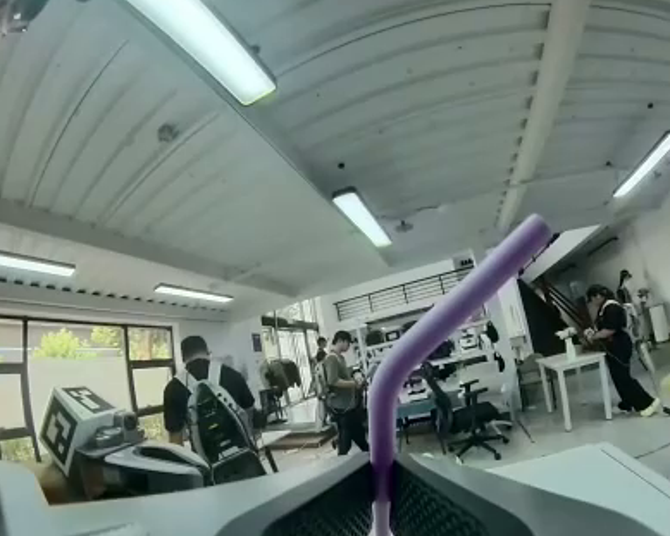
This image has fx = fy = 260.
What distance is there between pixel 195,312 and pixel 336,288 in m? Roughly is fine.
around 2.9 m
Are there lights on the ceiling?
Yes, there are several long lights on the ceiling.
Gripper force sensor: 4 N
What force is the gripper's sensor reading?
4 N
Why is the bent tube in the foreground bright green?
The bent tube in the foreground is purple, not bright green.
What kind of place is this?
An indoor workshop or lab space
